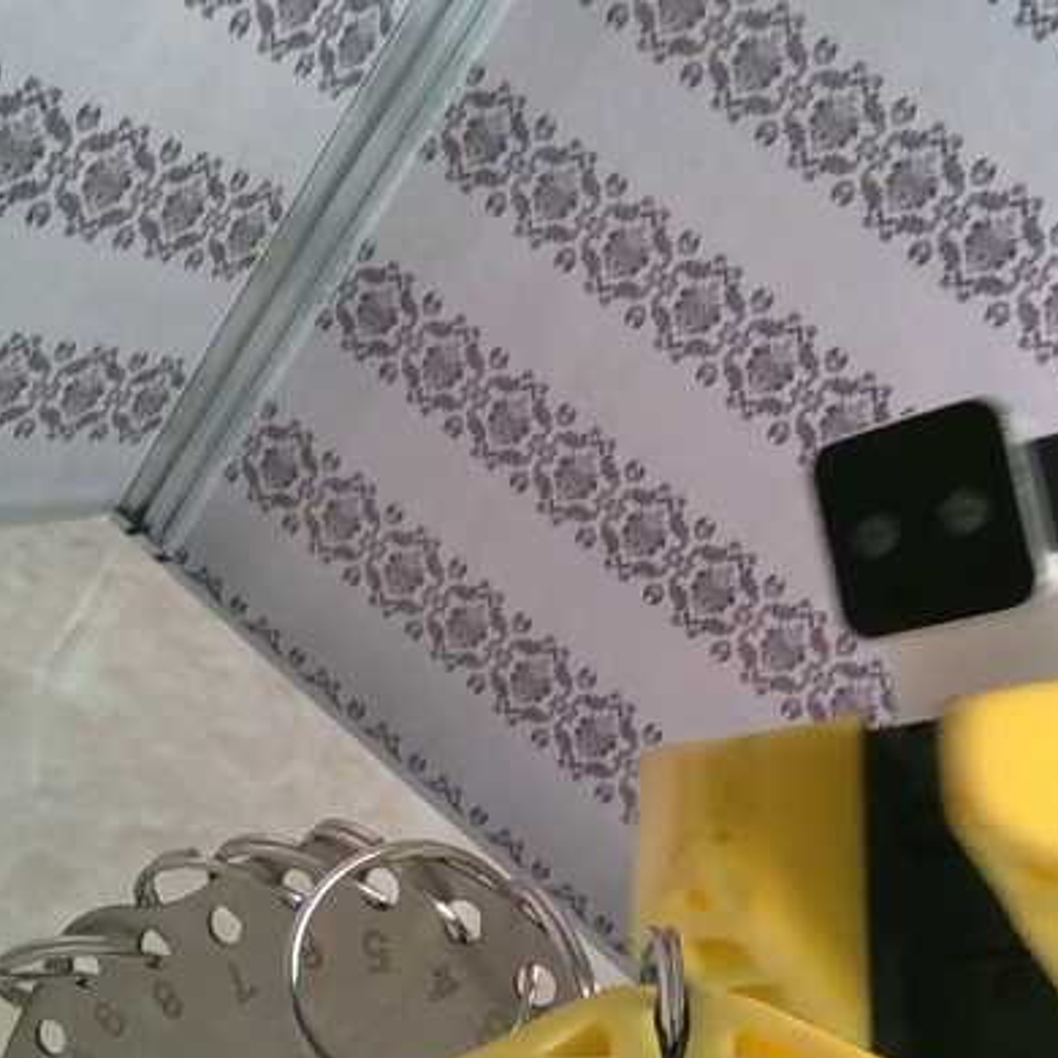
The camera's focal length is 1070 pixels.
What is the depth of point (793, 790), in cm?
16.1
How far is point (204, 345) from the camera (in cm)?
72.5
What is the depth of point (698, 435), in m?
0.689
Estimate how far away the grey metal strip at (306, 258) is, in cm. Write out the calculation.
Actual size ≈ 4.4 cm
Endpoints: (274, 239), (334, 275)
Apparent size = √((334 − 274)² + (275 − 239)²) = 70 px
Distance = focal length × actual size ÷ apparent size = 1070 × 4.4 ÷ 70 = 67.3 cm
